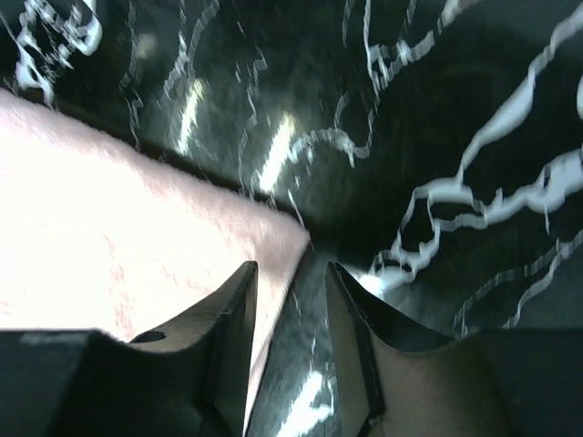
Which side of the fingers is the pink towel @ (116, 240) on, and how far over? In millimetres, please. Just the number. Positive means right.
-104
Compute the distance along the gripper's forward axis from the finger tips to the pink towel. In millimetres, please. Just the number.
46
